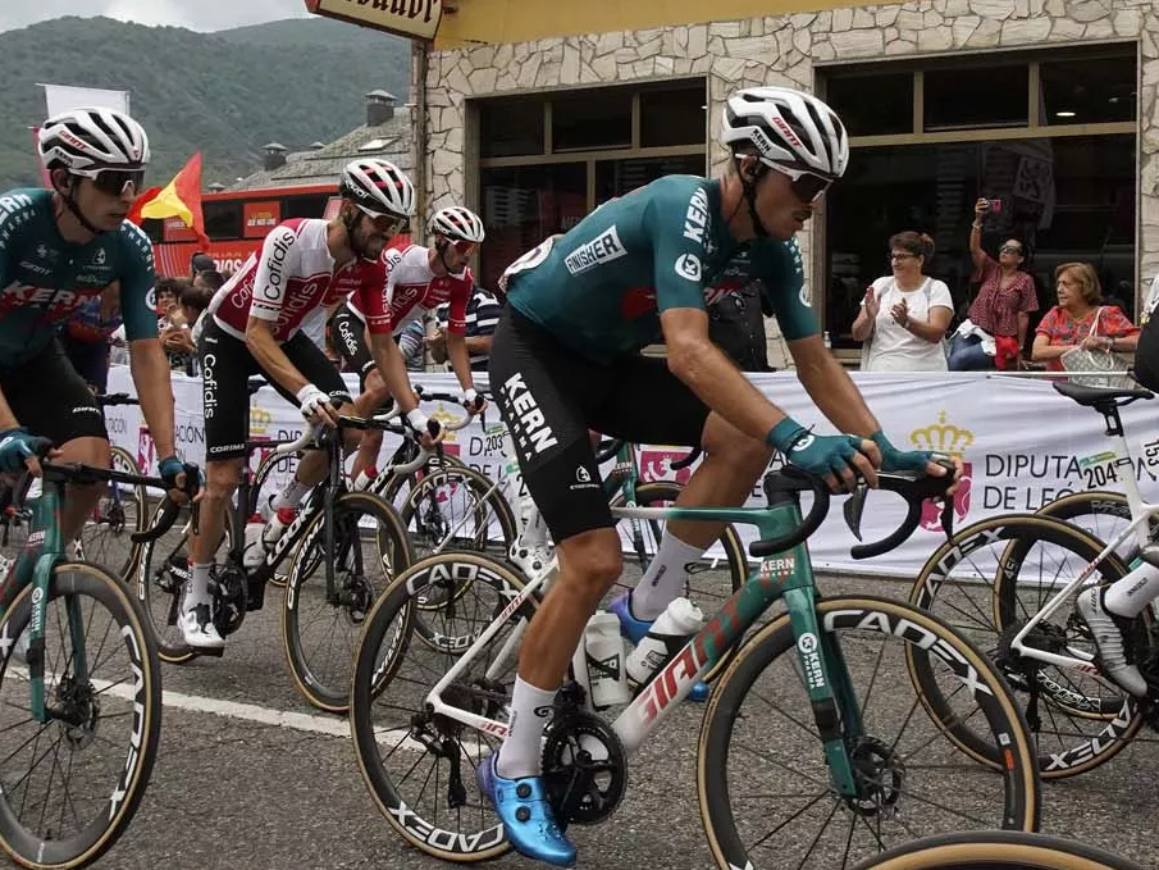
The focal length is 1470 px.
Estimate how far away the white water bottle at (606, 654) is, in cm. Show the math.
Edge pixels: (598, 611), (606, 709)
Actual span ≈ 26.5 cm
Span in pixels = √((606 − 598)² + (709 − 611)²) = 98 px
Depth = focal length × actual span ÷ span in pixels = 1470 × 26.5 ÷ 98 = 397.5 cm
